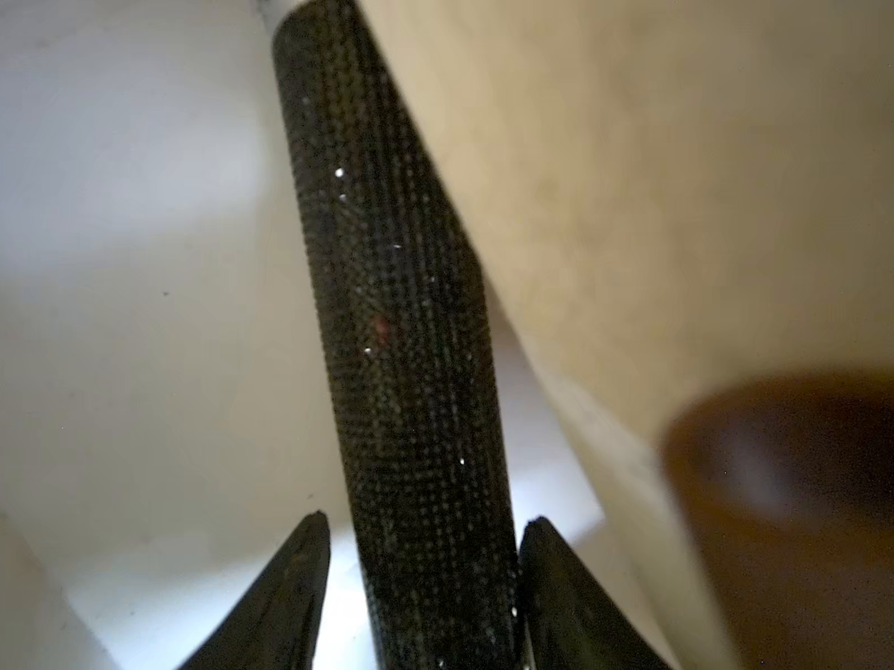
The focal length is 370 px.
- How far do the fingertips need to slide left or right to match up with the microphone near (391,318)? Give it in mm. A rough figure will do. Count left as positive.
= 5
- Could you estimate how far the microphone near (391,318) is from the camera? Give it in mm. A rough figure will do.
= 70
- camera image wise should i go up or down to be aiming at the microphone near (391,318)
= up
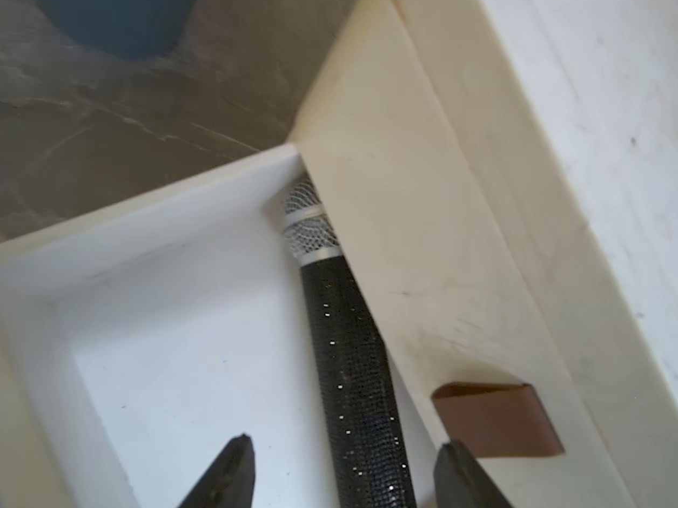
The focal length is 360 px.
- How far do the fingertips need to slide left or right to match up with the black glitter microphone near (351,379)? Give it in mm. A rough figure will do. Use signs: + is left.
= -6
- Could you estimate how far the pulled-out white drawer near (165,222) is from the camera? Give it in mm. A rough figure will do.
= 154
- camera image wise should i go up or down to be aiming at the pulled-out white drawer near (165,222)
= up
